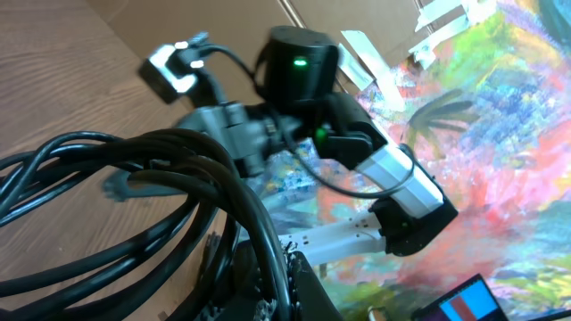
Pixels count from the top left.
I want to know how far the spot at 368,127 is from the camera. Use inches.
12.3

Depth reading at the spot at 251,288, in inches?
2.6

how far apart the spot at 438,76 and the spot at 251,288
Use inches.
41.3

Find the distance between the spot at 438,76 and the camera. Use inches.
36.9

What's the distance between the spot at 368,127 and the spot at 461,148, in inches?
37.1

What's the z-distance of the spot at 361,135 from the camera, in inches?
12.1

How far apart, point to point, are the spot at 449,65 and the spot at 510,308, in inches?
55.3

